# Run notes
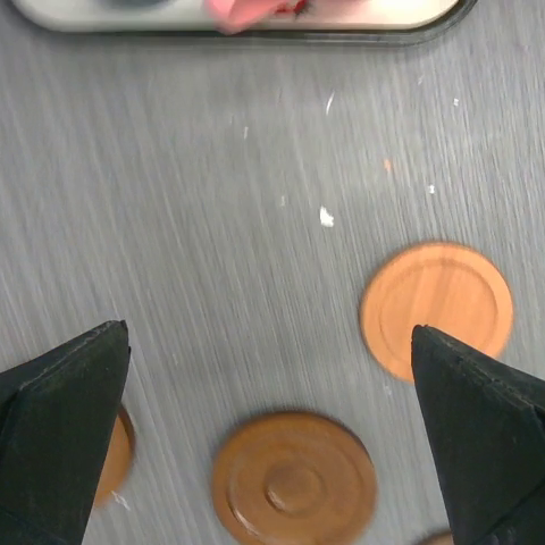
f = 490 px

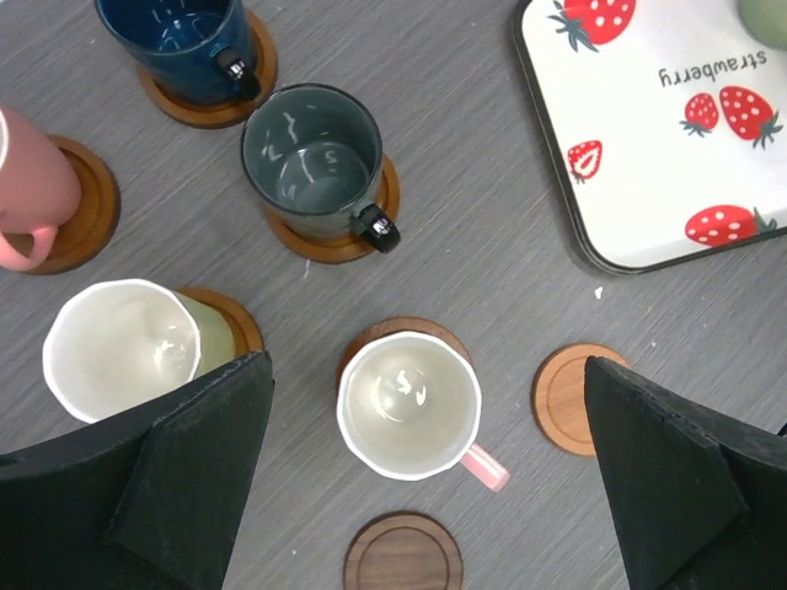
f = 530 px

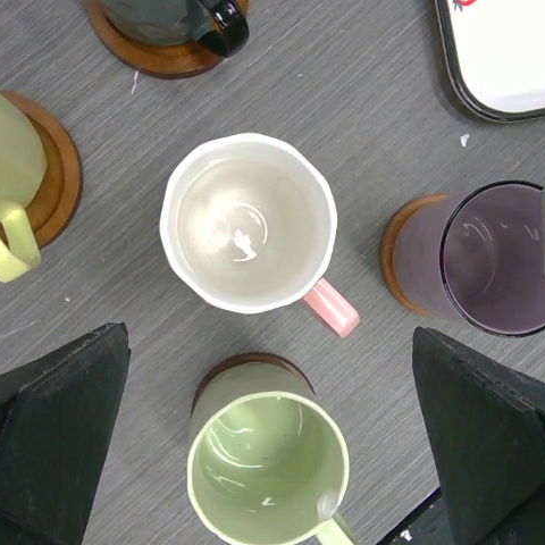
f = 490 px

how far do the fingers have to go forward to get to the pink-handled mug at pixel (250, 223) 162 millimetres.
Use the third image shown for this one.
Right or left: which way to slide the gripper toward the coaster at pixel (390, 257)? Right.
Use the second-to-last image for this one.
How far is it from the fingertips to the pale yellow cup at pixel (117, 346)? 286 millimetres.
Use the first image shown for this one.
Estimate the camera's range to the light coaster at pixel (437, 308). 293 millimetres.
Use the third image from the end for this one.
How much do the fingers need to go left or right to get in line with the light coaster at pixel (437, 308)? 99 millimetres to the right.
